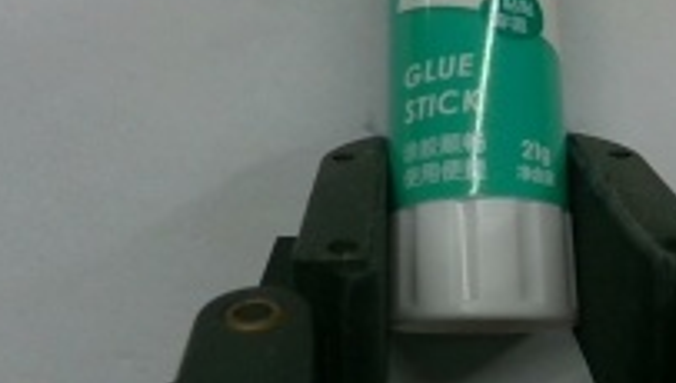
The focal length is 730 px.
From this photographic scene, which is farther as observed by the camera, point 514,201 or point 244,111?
point 244,111

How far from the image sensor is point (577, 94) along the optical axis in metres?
0.116

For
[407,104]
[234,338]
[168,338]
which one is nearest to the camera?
[234,338]

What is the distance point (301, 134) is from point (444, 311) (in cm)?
5.0

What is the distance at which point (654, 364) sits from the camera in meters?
0.068

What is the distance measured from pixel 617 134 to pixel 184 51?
0.074 metres

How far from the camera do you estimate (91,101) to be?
0.124 metres

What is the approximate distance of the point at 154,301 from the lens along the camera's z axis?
0.375 feet

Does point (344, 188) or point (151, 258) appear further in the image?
point (151, 258)

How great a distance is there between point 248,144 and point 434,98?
45mm

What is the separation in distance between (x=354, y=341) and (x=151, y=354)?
0.053 m

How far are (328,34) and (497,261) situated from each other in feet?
0.200

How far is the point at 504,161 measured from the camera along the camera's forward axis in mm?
79

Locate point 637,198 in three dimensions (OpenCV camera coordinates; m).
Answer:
(0.032, 0.001, 0.074)

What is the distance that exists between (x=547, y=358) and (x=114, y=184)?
7.3 cm

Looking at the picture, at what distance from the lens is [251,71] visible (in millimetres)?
123

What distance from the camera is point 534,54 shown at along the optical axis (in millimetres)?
83

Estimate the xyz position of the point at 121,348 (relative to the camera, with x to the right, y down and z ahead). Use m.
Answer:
(-0.032, 0.023, 0.113)

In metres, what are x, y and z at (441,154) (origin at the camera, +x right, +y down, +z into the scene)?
(0.012, -0.004, 0.081)

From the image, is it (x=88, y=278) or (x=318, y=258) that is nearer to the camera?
(x=318, y=258)

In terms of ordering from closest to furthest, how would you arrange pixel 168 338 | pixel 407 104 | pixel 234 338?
pixel 234 338 → pixel 407 104 → pixel 168 338

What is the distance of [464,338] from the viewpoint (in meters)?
0.109

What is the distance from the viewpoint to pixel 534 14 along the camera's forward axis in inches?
3.31
